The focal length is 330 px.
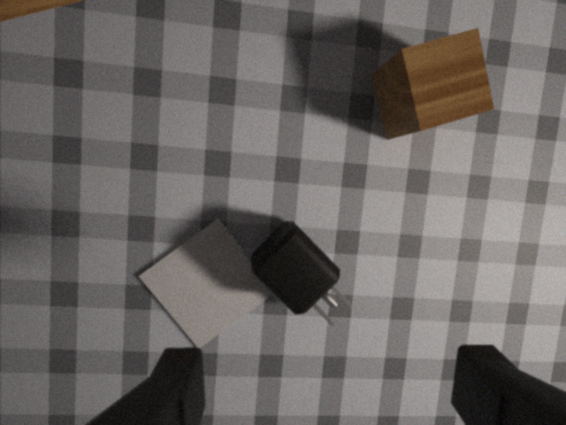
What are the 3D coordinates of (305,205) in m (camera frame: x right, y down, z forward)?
(0.012, -0.004, 0.178)

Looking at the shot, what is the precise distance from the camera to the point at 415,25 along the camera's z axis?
174 millimetres

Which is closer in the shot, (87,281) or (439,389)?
(87,281)

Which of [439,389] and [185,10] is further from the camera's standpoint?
[439,389]

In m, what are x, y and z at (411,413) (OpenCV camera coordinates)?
(0.078, 0.122, 0.198)

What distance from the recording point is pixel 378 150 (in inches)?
7.04

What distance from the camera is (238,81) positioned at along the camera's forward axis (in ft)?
0.549

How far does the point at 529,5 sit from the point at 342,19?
0.105 meters

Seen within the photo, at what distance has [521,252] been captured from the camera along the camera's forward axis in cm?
19.4

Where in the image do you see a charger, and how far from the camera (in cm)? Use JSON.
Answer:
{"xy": [296, 270], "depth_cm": 14.8}

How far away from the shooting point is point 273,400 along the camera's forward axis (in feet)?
0.617

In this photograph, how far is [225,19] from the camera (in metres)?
0.163

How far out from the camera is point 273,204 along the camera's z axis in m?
0.176

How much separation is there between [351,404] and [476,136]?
170 millimetres

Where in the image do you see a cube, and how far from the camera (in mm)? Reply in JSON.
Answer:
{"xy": [432, 84], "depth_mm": 142}

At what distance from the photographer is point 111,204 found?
0.167 meters

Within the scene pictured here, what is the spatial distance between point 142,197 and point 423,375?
0.625 ft

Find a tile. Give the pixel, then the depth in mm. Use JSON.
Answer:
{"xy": [206, 283], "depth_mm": 174}

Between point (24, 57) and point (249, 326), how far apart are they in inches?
6.86
